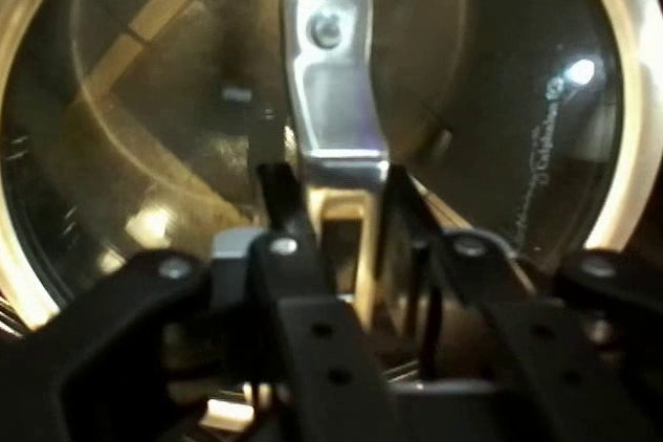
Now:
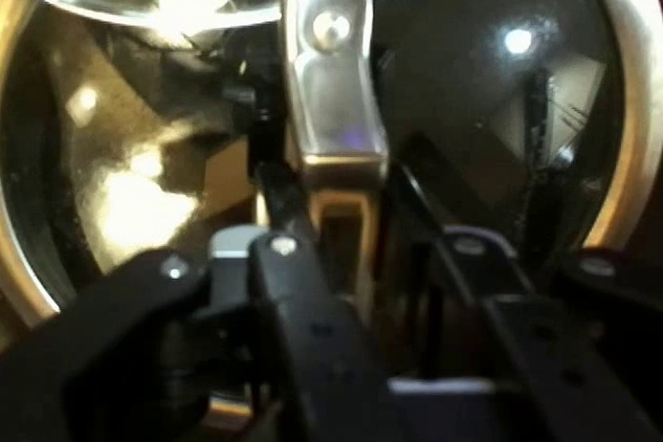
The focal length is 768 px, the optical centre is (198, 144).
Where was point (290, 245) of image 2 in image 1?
moved
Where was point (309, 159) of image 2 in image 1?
moved
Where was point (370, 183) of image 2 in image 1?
moved
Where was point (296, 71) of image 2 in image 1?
moved
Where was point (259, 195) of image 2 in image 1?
moved
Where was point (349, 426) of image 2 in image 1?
on the gripper
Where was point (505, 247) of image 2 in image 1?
on the gripper
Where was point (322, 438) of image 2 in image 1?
on the gripper
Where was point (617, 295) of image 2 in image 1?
on the gripper
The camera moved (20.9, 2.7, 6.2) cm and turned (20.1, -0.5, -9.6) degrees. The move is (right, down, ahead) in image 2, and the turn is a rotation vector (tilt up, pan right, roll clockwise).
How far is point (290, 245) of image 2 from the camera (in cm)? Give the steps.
Match in image 1: it moved, so can't triangulate
Estimated depth ~ 13.0 cm
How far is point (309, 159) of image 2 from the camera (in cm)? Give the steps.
Match in image 1: it moved, so can't triangulate
Estimated depth ~ 15.2 cm
